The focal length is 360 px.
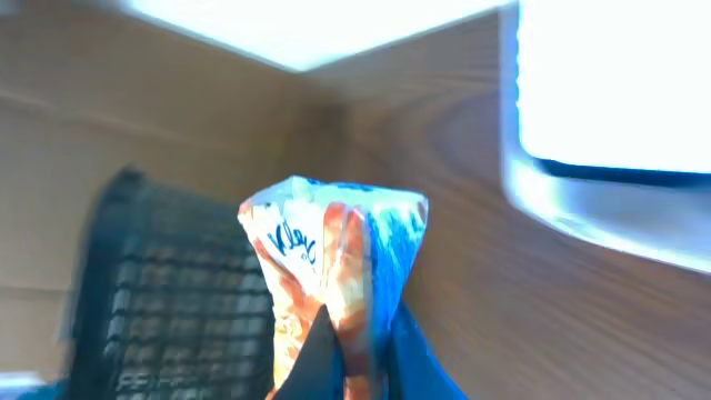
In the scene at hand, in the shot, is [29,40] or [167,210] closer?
[167,210]

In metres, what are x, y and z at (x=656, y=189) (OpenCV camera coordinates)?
(0.096, -0.003, 0.113)

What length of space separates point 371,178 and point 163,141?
55.9 centimetres

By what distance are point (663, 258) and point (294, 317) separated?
12.8 centimetres

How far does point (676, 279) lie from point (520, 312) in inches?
3.23

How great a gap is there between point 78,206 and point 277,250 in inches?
33.85

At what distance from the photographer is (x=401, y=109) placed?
16.06 inches

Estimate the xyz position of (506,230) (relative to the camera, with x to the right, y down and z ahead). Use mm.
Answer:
(104, 22, 243)

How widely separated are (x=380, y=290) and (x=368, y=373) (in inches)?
0.70

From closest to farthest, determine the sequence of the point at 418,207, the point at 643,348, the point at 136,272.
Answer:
the point at 418,207
the point at 643,348
the point at 136,272

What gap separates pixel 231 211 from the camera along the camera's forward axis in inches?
22.87

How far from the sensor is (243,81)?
2.653 ft

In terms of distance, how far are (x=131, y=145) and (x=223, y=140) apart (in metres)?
0.187

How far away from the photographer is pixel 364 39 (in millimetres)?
528

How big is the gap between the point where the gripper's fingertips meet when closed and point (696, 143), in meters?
0.112

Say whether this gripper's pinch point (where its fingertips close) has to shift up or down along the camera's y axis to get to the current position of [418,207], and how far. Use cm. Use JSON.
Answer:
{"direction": "up", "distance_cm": 3.3}

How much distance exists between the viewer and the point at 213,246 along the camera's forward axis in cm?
48.6

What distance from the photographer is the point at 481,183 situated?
0.273 meters

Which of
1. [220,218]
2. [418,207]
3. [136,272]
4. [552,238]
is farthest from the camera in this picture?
[220,218]

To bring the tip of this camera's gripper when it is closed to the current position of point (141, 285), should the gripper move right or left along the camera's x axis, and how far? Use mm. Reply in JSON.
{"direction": "left", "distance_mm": 261}

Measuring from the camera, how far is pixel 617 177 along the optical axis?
123 millimetres

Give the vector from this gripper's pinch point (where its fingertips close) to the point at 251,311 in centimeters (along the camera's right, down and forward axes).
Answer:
(-14.4, 12.7, 42.0)

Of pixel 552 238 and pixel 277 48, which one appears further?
pixel 277 48

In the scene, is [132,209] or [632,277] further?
[132,209]

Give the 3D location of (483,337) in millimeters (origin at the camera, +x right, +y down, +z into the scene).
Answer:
(88, 93, 240)

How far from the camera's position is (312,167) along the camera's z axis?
65.9 cm

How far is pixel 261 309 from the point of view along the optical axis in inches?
20.46
